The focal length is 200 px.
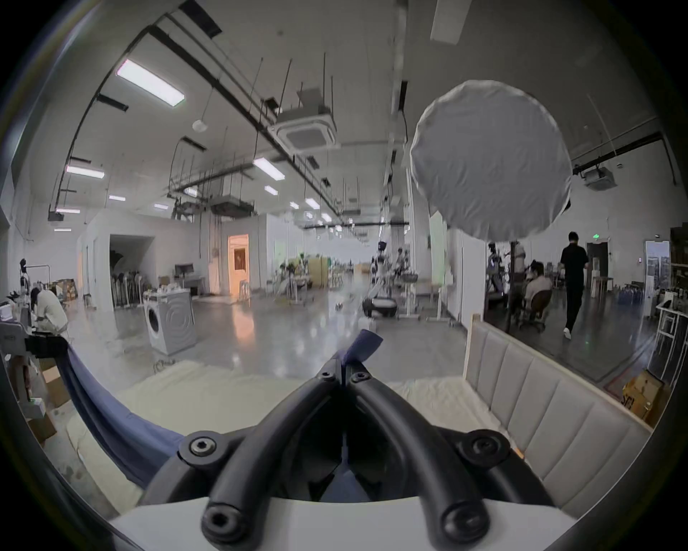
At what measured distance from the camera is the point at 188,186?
463.2 cm

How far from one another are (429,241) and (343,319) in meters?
3.448

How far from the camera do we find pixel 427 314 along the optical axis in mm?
3973

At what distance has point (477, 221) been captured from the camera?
0.923 m

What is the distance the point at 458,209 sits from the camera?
3.130 ft

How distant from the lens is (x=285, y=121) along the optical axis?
96.40 inches

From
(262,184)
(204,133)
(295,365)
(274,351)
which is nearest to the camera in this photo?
(295,365)

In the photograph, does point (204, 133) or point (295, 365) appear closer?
point (295, 365)

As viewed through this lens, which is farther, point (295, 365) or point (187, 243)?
point (187, 243)

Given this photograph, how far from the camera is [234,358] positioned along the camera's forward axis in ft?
7.323

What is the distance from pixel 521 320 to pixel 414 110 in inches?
213.93

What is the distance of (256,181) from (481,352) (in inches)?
345.25

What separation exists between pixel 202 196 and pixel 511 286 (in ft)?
28.183

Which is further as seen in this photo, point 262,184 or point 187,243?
point 262,184

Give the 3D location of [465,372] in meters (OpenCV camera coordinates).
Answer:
(0.695, 0.556, 0.948)

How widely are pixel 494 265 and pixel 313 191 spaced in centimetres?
657.1

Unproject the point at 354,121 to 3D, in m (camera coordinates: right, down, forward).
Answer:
(0.296, -4.357, 4.695)

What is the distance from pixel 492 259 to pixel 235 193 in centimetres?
840.9

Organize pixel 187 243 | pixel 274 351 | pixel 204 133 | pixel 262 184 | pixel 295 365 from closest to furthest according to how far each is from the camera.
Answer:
1. pixel 295 365
2. pixel 274 351
3. pixel 204 133
4. pixel 187 243
5. pixel 262 184

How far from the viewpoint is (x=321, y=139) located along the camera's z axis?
295.2 cm

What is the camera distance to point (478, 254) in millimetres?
2336

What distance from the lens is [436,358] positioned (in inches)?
83.37

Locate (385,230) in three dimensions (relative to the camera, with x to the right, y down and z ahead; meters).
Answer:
(1.566, -1.692, 7.502)
